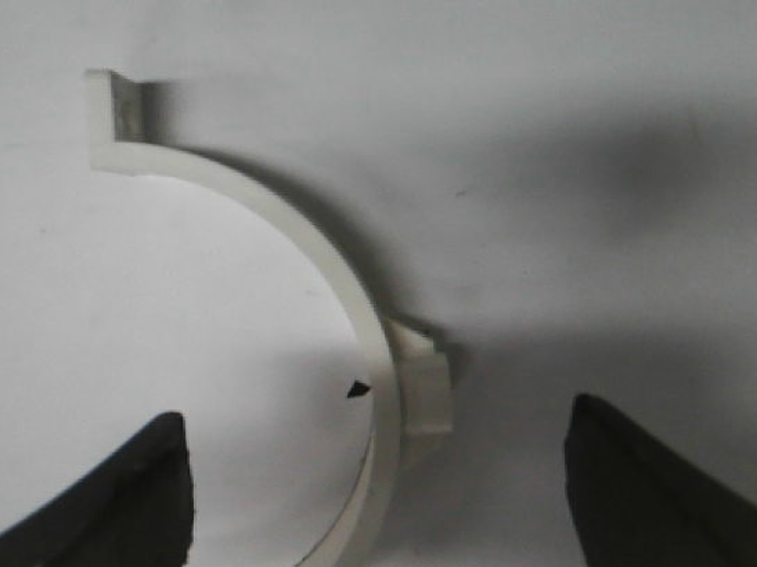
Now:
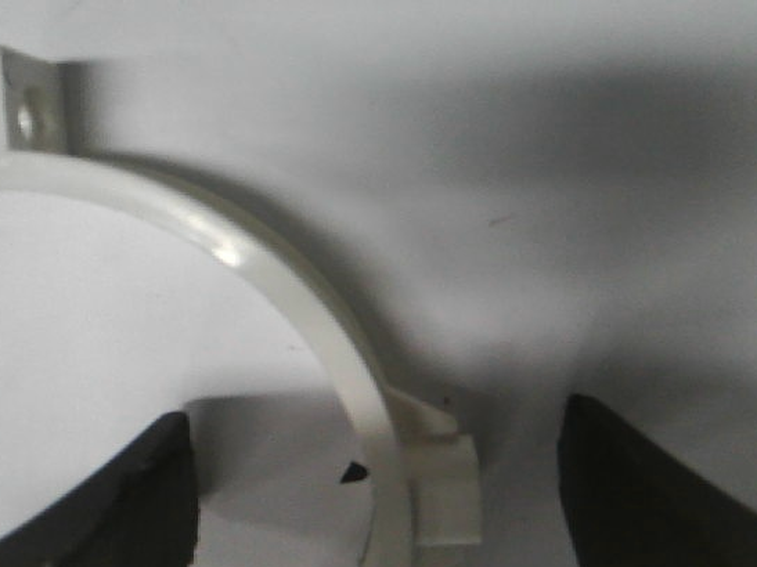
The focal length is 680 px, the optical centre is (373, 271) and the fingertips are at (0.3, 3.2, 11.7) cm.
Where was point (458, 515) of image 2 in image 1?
[437, 408]
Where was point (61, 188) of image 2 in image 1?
[150, 168]
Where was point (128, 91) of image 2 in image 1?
[190, 102]
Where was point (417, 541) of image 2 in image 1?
[404, 431]
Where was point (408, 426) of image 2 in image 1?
[400, 346]
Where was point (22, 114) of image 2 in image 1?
[119, 118]
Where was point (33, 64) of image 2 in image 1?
[127, 84]
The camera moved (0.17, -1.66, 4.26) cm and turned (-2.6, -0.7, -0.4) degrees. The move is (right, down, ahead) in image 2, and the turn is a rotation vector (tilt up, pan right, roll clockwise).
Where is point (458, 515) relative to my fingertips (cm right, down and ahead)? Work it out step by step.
Match in image 1: (437, 408)
Lens distortion: small
Corrected for the turn = (437, 408) rotated by (2.6, 0.7, 0.4) degrees = (444, 377)
Shift in y = 377 - 515 = -138 px
Pixels from centre = 377 - 271 = 106 px
Depth = (focal length * move down - pixels from centre * move ahead) / shift = (680 * (-1.66) - 106 * 4.26) / (-138) = (-1128.8 - 451.56) / (-138) = -1580.36 / (-138) = 11.5 cm
Right of the camera = (x - centre x) * depth / focal length = (458 - 373) * 11.5 / 680 = 1.4 cm
Down from the camera = (y - centre y) * depth / focal length = (515 - 271) * 11.5 / 680 = 4.1 cm
From the fingertips = (right, down, depth) - fingertips = (1.4, 4.1, 11.5) - (0.3, 3.2, 11.7) = (1.1, 0.9, -0.2) cm
Between the fingers? yes
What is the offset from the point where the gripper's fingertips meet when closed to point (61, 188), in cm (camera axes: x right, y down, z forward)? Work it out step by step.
Match in image 1: (150, 168)
Lens distortion: small
Corrected for the turn = (150, 168) rotated by (2.6, 0.7, 0.4) degrees = (158, 135)
Shift in x = 158 - 61 = 97 px
Pixels from centre = 158 - 373 = -215 px
Depth = (focal length * move right - pixels from centre * move ahead) / shift = (680 * 0.17 - (-215) * 4.26) / 97 = (115.6 - (-915.9)) / 97 = 1031.5 / 97 = 10.6 cm
Right of the camera = (x - centre x) * depth / focal length = (61 - 373) * 10.6 / 680 = -4.9 cm
Down from the camera = (y - centre y) * depth / focal length = (188 - 271) * 10.6 / 680 = -1.3 cm
From the fingertips = (right, down, depth) - fingertips = (-4.9, -1.3, 10.6) - (0.3, 3.2, 11.7) = (-5.2, -4.5, -1.1) cm
Between the fingers? no
